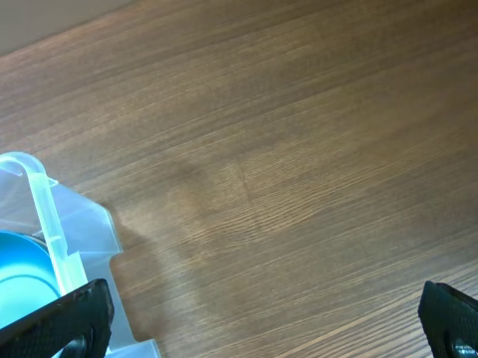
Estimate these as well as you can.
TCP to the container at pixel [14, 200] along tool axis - 8 inches
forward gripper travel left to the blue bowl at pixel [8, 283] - 8 inches
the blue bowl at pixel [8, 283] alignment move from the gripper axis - left by 12 inches, then down by 7 inches
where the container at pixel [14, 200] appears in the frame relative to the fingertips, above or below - above
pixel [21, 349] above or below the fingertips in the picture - below
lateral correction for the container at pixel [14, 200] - left
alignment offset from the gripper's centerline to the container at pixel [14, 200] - left by 10 inches, then down by 3 inches
